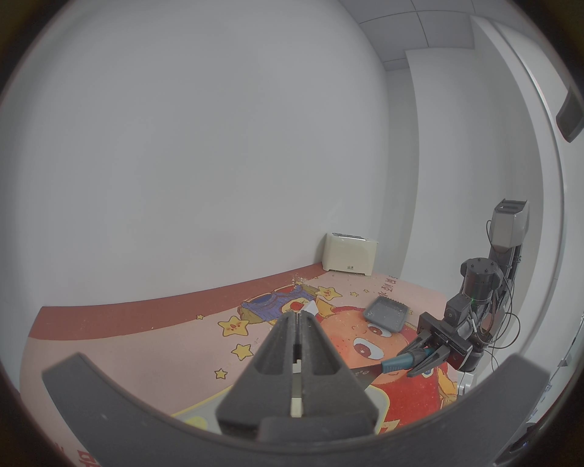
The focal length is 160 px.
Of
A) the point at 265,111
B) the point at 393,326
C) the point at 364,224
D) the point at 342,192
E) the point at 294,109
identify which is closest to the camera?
the point at 393,326

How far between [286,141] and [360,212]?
743 millimetres

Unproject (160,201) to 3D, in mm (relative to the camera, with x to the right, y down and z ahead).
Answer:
(-297, -74, 291)

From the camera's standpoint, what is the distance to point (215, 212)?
39.3 cm

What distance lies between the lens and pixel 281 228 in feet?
1.871

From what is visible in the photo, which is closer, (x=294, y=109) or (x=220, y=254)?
(x=220, y=254)

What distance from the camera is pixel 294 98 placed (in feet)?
1.576

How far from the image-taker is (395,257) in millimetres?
1325

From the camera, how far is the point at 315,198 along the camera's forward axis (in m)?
0.673

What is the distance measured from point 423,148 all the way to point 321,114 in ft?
3.731

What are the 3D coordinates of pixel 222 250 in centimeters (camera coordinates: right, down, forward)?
(-19.9, 4.7, 42.7)

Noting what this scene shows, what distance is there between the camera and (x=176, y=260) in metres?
0.340

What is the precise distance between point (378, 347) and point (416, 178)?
1468 mm

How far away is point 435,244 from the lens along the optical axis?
3.358 ft

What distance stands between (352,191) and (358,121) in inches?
18.45

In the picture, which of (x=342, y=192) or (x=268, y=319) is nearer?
(x=268, y=319)

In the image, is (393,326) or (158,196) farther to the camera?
(393,326)

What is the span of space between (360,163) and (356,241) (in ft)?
1.926

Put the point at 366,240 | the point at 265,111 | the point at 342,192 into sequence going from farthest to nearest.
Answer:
the point at 342,192, the point at 366,240, the point at 265,111

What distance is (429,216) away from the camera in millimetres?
1053

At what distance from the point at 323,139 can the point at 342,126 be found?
0.211 m

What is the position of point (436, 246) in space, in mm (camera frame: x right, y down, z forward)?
(1175, 101, 1020)

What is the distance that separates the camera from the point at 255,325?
1.023ft
